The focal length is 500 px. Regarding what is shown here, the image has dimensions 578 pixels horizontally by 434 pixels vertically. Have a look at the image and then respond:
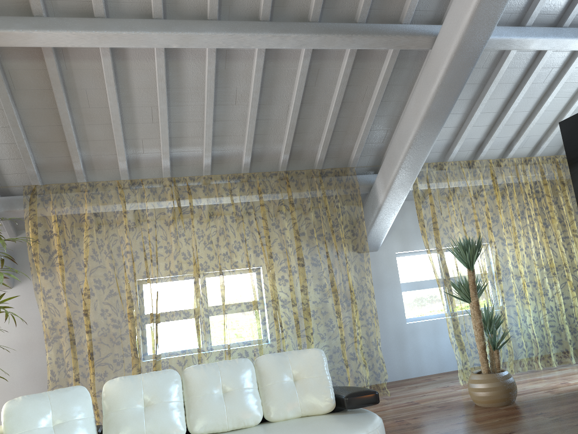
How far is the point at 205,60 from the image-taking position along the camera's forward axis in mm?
4380

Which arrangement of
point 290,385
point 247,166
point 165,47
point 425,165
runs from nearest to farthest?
1. point 290,385
2. point 165,47
3. point 247,166
4. point 425,165

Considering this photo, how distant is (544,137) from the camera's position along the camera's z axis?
6326 mm

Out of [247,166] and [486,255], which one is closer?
[247,166]

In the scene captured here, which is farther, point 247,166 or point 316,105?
point 247,166

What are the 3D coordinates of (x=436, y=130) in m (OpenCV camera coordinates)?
(1.45, -0.84, 4.91)

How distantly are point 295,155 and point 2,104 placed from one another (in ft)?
9.39

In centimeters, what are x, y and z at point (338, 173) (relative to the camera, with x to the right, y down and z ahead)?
(115, -102, 1162)

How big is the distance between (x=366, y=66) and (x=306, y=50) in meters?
0.70

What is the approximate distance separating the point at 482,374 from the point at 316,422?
2187 mm

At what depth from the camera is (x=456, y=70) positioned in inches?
170

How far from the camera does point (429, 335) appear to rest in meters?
6.53

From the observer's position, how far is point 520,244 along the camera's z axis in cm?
1235

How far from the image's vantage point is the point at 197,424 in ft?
9.98

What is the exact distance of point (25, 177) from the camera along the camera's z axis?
5.02 meters

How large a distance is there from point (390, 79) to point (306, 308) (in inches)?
418

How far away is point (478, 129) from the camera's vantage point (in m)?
5.94

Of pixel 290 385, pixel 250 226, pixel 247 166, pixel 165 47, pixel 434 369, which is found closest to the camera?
pixel 290 385

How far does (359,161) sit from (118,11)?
313 cm

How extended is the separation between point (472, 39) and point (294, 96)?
1.65 metres

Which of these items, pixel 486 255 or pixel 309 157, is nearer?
pixel 309 157

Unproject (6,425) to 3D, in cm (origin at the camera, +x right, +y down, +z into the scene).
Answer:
(-156, 116, 277)

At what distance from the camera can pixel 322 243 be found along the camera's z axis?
1140 cm
